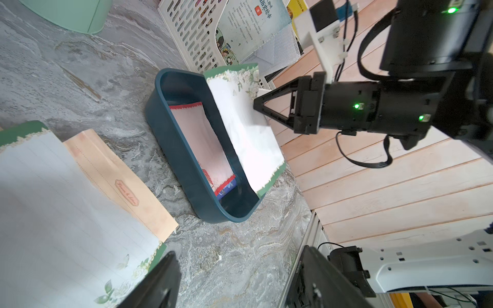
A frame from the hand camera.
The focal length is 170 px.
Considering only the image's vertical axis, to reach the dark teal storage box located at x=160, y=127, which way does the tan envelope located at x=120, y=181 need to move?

up

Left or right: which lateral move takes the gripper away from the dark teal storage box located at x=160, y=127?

right

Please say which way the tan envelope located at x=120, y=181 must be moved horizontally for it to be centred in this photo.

right

